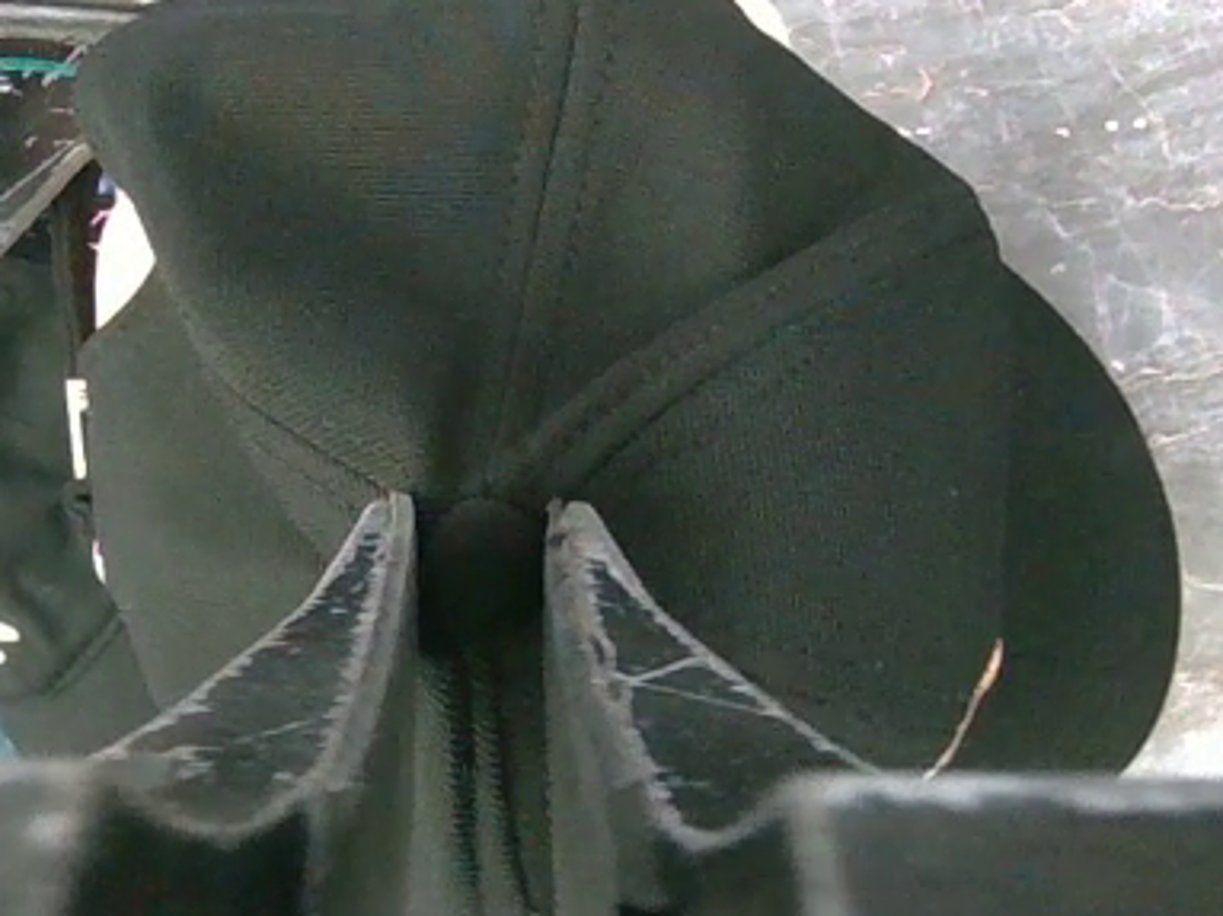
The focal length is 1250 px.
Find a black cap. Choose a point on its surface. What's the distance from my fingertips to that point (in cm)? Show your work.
Where the fingertips would meet: pixel (485, 547), depth: about 14.9 cm
Black cap: pixel (518, 234), depth: about 17.3 cm
Ahead = object depth - fingertip depth = 17.3 - 14.9 = 2.4 cm
Right of the fingertips: about 0.4 cm
Down from the fingertips: about -4.1 cm
Distance = sqrt(ahead^2 + right^2 + down^2) = sqrt(2.4^2 + 0.4^2 + (-4.1)^2) = 4.8 cm
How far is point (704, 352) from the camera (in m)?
0.165
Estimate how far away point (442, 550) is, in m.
0.150
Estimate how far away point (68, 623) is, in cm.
41.4
